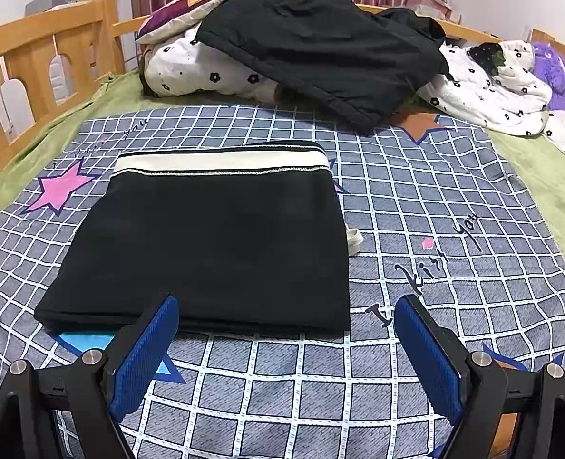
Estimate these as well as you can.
**Question:** Find the depth of the point at column 435, row 267. I need it in centimeters.
**Answer:** 31.6 cm

**Question:** Find the depth of the point at column 229, row 199. I need it in centimeters.
**Answer:** 33.7 cm

**Question:** Find the depth of the point at column 387, row 301. I need it in centimeters.
**Answer:** 28.4 cm

**Question:** Find the depth of the point at column 519, row 285. I need it in centimeters.
**Answer:** 27.9 cm

**Question:** Find the depth of the point at column 199, row 292. I need it in centimeters.
**Answer:** 25.4 cm

**Question:** Find the depth of the point at column 202, row 417. I need it in centimeters.
**Answer:** 20.0 cm

**Question:** From the point at column 519, row 285, how far is the point at column 435, row 267 (centimeters)?
**Answer:** 12.7 cm

**Question:** How far from the camera would you say the point at column 478, row 345 is (centimeters)?
**Answer:** 23.7 cm

